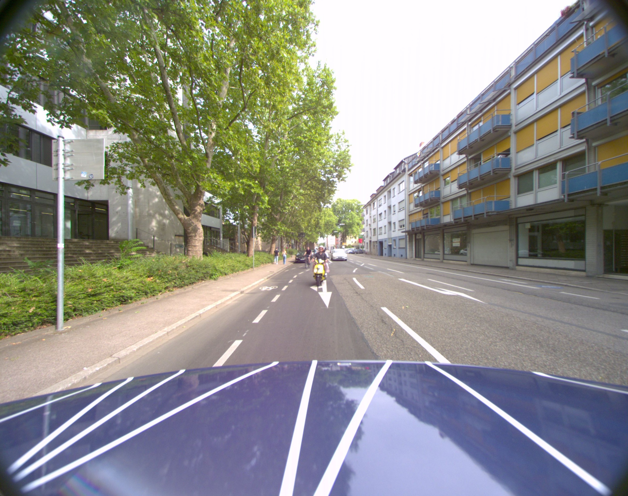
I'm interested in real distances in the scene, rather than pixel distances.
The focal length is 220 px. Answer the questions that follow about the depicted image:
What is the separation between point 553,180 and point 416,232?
16072 millimetres

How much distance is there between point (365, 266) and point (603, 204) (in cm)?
1355

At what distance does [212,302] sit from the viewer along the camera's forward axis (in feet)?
23.0

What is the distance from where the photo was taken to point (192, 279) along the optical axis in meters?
8.48

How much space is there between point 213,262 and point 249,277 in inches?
85.4

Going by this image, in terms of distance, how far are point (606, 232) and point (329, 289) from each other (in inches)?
502

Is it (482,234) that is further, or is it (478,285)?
(482,234)

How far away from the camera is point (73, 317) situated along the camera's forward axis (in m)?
4.45

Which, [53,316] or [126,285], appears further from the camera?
[126,285]

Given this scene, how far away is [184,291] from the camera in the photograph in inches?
316

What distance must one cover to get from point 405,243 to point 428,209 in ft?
23.7

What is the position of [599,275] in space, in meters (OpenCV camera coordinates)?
(12.81, 1.14, 9.94)

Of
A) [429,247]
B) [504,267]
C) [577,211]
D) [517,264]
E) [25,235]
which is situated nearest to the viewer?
[577,211]

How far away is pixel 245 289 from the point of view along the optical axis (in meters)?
9.35

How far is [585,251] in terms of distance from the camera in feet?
33.7

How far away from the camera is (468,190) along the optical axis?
59.5ft

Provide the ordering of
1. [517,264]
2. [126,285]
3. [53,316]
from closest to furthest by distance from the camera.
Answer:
[53,316], [126,285], [517,264]

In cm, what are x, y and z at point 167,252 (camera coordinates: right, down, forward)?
(-1267, 19, 1895)

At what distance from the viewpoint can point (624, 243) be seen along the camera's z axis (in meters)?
9.78

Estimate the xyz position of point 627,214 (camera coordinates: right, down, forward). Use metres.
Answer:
(14.39, -1.63, 10.15)

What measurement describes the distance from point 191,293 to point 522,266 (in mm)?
18326

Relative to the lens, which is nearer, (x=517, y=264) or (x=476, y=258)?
(x=517, y=264)

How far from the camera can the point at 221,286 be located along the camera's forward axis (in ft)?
32.3
